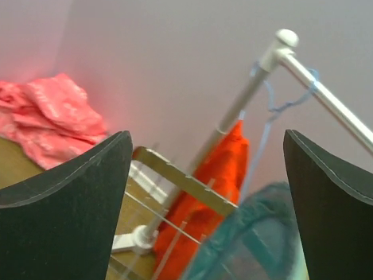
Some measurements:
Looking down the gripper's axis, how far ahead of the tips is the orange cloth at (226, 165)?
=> 0.17 m
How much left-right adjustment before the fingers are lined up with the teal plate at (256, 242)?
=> right: 0.05 m
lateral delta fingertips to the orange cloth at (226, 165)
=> right: 0.02 m
